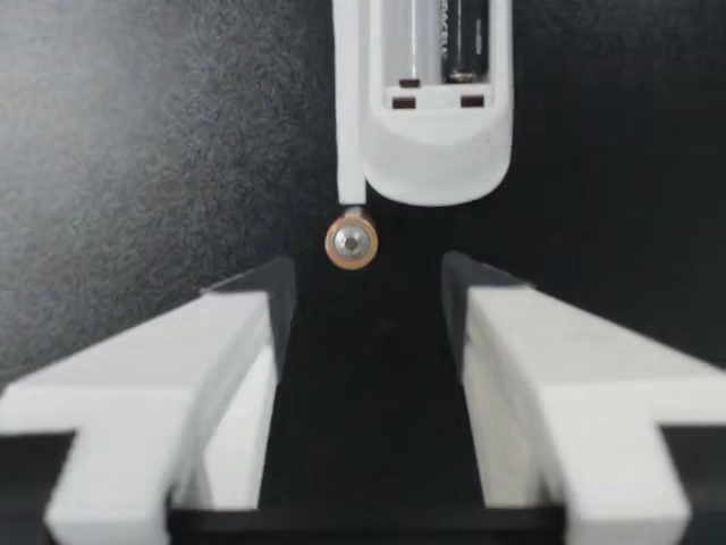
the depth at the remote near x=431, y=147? 8.5 inches
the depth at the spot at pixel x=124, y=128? 9.3 inches
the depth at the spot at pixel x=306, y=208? 9.4 inches
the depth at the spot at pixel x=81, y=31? 9.2 inches
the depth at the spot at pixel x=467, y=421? 9.8 inches
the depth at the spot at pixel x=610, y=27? 9.1 inches
